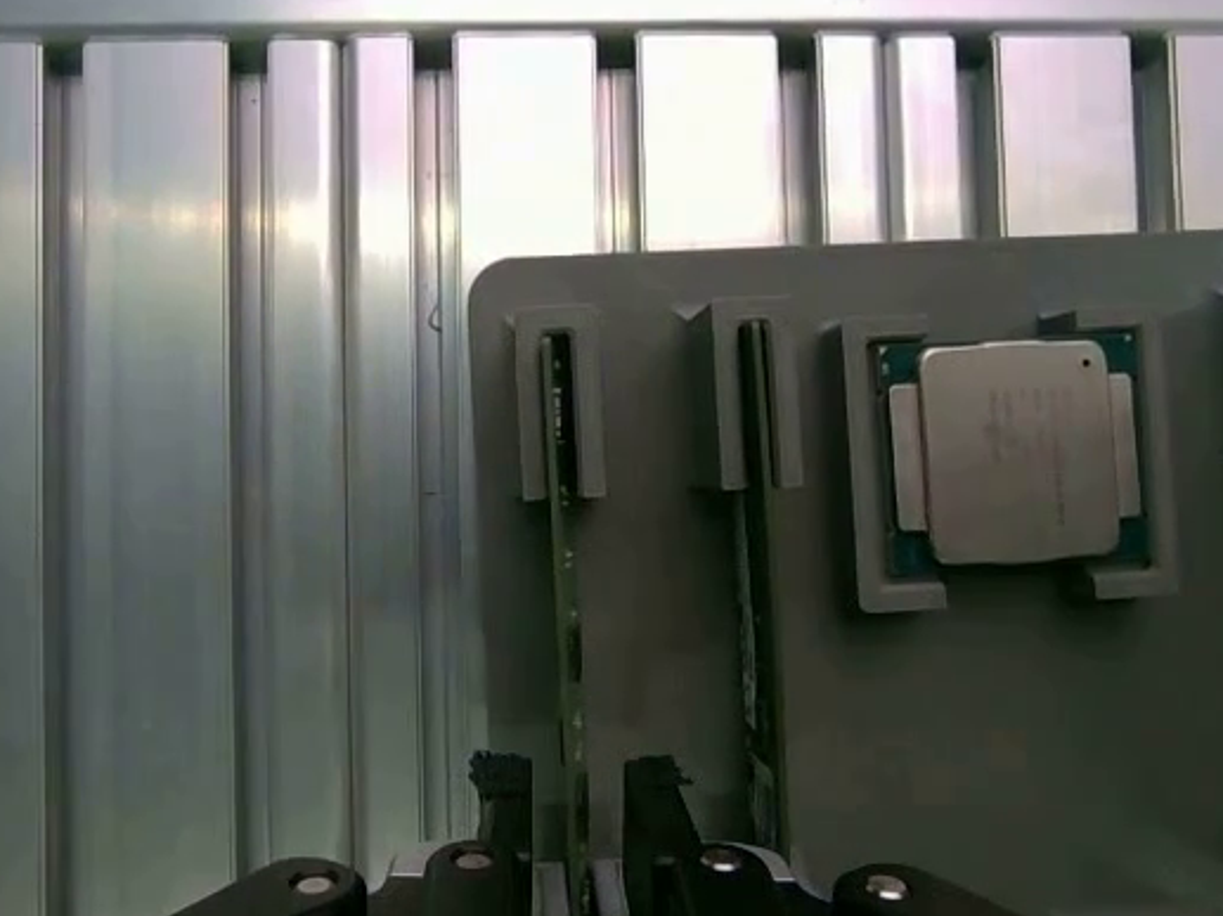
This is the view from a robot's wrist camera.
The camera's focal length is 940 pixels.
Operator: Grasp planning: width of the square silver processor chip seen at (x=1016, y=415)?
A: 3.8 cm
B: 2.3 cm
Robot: A: 3.8 cm
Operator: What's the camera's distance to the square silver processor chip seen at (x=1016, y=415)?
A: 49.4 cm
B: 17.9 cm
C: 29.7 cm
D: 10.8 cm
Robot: B: 17.9 cm
